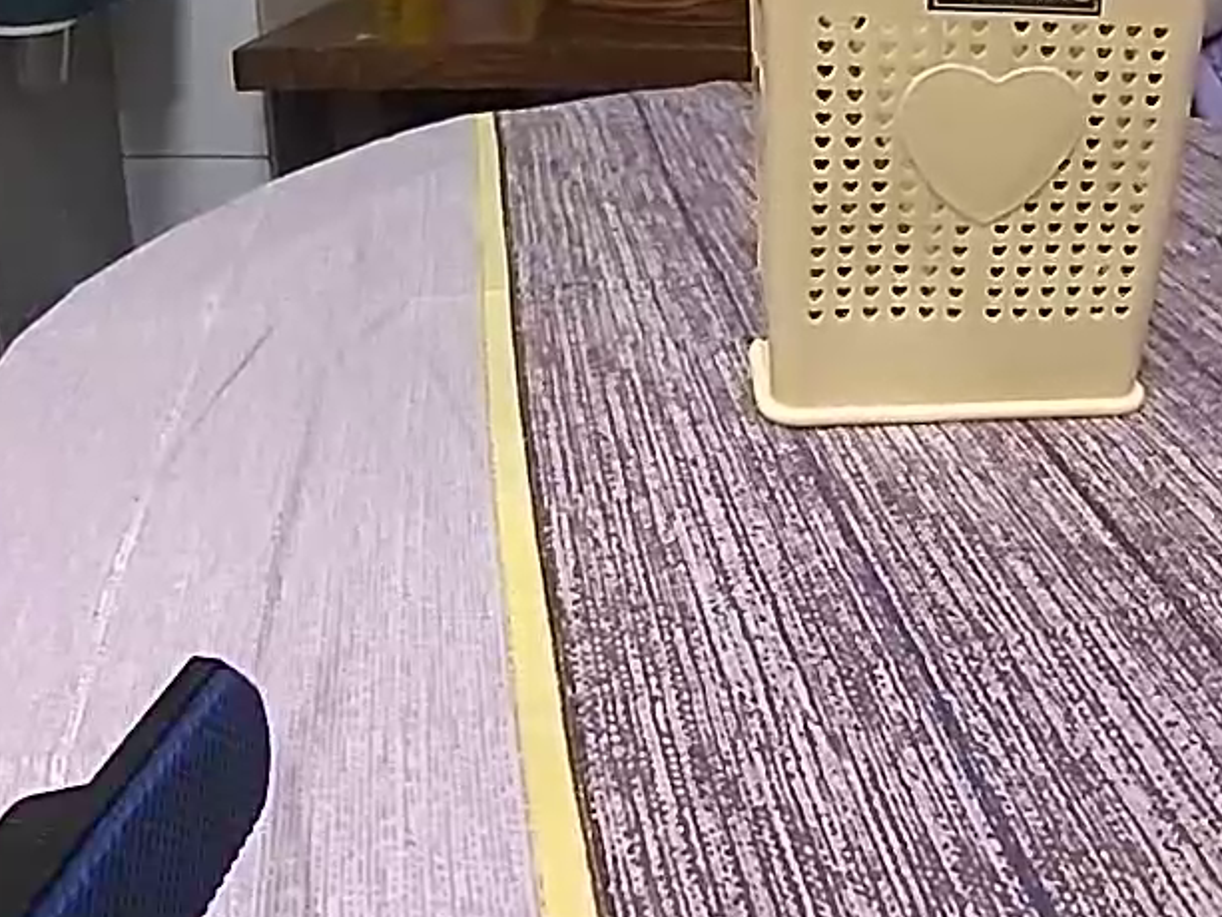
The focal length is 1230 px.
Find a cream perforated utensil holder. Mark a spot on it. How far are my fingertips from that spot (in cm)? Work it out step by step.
Where the fingertips would meet: pixel (760, 626), depth ≈ 13.1 cm
Cream perforated utensil holder: pixel (967, 150), depth ≈ 36.1 cm
Forward = object depth - fingertip depth = 36.1 - 13.1 = 23.0 cm
Right of the fingertips ≈ 6.2 cm
Down from the fingertips ≈ -8.2 cm
Total distance = sqrt(forward^2 + right^2 + down^2) = sqrt(23.0^2 + 6.2^2 + (-8.2)^2) = 25.2 cm
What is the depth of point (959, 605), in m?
0.309
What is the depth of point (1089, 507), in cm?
35.1
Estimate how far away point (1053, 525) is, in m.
0.344
